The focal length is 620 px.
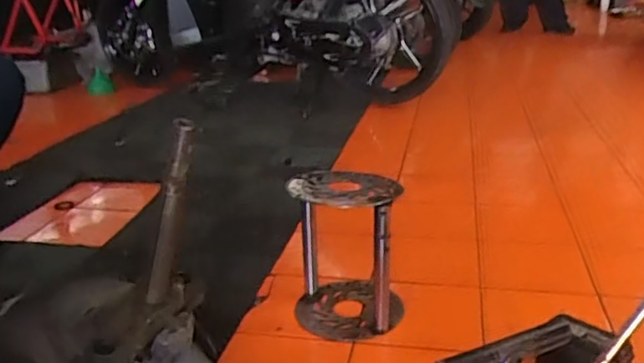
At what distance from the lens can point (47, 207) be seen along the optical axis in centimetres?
156.3

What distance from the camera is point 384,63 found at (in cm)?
256.3

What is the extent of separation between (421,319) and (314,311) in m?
0.183

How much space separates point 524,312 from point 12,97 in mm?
1160

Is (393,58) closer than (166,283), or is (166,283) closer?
(166,283)

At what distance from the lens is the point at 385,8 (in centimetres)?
267.7

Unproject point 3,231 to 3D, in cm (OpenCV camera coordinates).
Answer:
(-73.9, 11.6, 143.7)

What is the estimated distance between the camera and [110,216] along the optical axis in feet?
5.077

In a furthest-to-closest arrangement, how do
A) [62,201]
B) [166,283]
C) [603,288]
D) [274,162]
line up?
[274,162] → [62,201] → [603,288] → [166,283]

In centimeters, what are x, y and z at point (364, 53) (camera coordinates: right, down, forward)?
(16.8, -51.2, 246.7)

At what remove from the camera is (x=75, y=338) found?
2.507 ft

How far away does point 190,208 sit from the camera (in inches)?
57.09

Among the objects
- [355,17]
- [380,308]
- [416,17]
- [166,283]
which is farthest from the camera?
[416,17]

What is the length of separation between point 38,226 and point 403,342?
95.8 centimetres

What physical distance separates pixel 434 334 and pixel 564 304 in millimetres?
268

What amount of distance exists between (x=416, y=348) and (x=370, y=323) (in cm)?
10.0

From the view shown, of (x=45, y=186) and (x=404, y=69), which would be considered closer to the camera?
(x=45, y=186)

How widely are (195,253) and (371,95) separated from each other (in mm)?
1452

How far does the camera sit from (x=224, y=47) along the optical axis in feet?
8.705

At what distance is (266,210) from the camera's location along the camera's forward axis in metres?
1.534

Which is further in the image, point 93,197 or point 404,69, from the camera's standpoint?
point 404,69

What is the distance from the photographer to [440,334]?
1009 mm

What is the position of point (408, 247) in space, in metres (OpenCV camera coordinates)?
(0.186, 0.143, 1.327)
